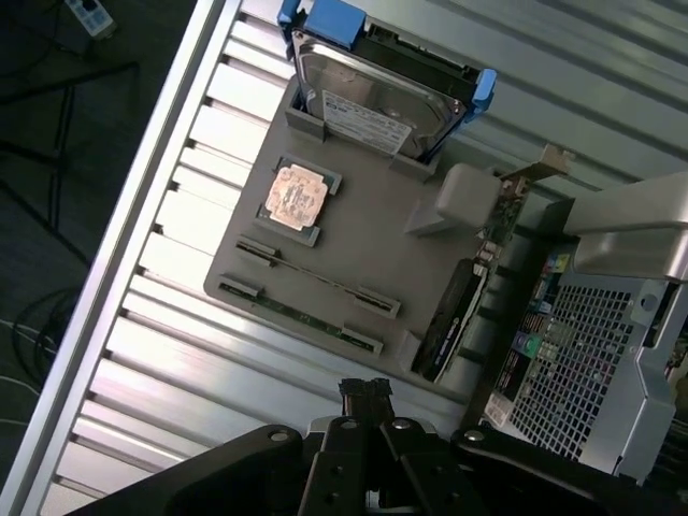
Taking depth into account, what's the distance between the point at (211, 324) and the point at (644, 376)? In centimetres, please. ~31.4 centimetres
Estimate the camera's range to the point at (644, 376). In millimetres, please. ~216 millimetres
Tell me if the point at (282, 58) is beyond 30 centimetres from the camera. yes
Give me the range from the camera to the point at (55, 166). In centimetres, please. ~116.6 centimetres
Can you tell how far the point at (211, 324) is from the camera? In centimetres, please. ~37.3 centimetres
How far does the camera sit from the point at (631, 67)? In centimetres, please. ~37.8 centimetres
